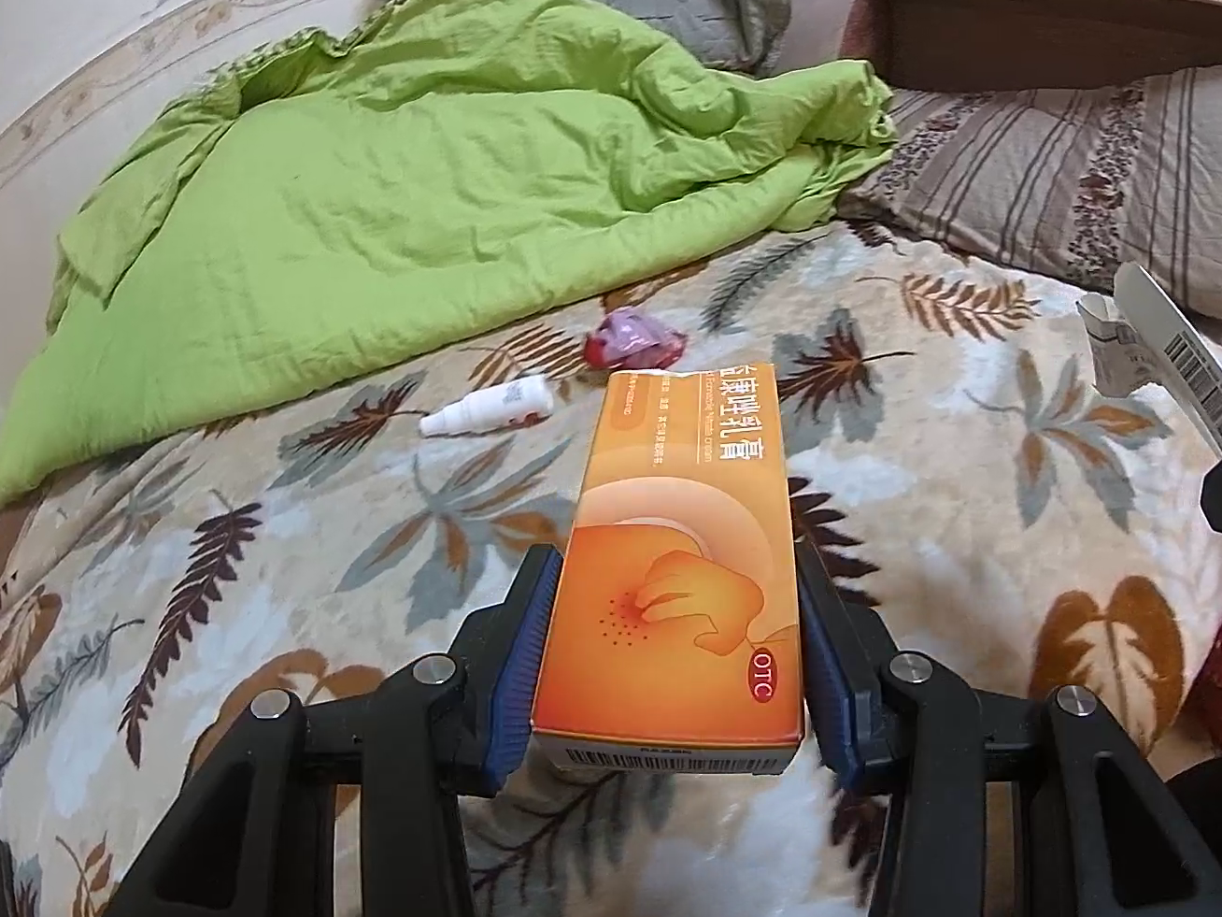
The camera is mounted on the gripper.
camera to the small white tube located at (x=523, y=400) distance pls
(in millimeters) roughly 385 mm
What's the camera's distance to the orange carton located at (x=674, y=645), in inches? roughly 3.8 in
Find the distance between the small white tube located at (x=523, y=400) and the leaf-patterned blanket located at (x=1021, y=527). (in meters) roughly 0.316 m
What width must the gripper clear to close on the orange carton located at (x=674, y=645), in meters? roughly 0.045 m
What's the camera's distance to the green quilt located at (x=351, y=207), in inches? roughly 21.0 in
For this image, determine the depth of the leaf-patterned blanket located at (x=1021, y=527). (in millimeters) roughly 247 mm
